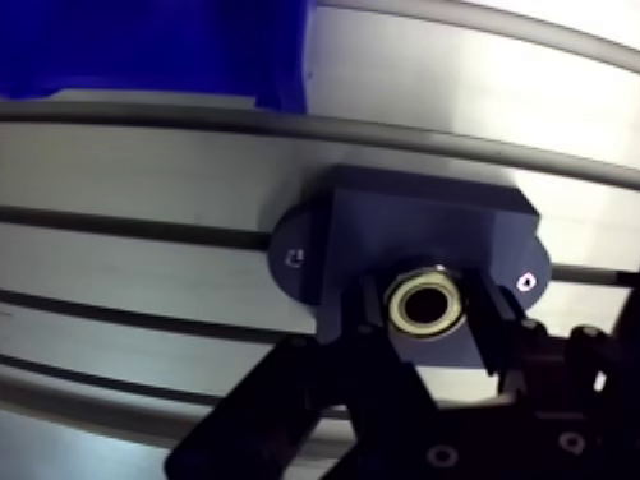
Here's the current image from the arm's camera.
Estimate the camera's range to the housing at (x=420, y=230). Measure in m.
About 0.171 meters.
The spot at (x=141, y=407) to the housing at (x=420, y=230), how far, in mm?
About 189 millimeters.
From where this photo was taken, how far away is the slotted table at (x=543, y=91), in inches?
About 6.5 inches.
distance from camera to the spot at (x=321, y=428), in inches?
About 10.1 inches.
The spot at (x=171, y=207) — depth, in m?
About 0.194 meters.
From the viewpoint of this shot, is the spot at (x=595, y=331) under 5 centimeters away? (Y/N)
N.
